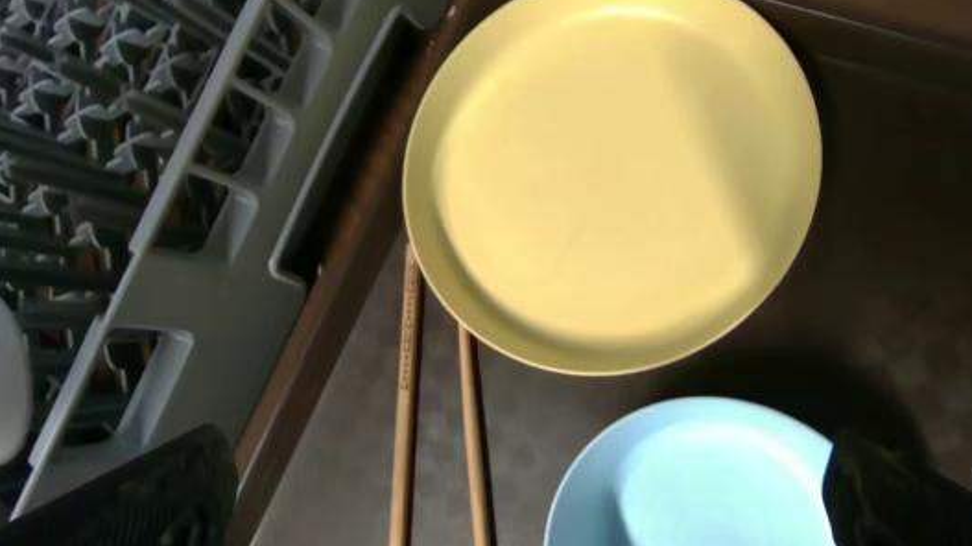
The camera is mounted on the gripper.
Q: How much approach distance remains between the fingertips and the dark brown serving tray near (926, 336)? [metres]
A: 0.127 m
Q: Lateral offset direction of the dark brown serving tray near (926, 336) relative to the TCP: left or right?
A: Right
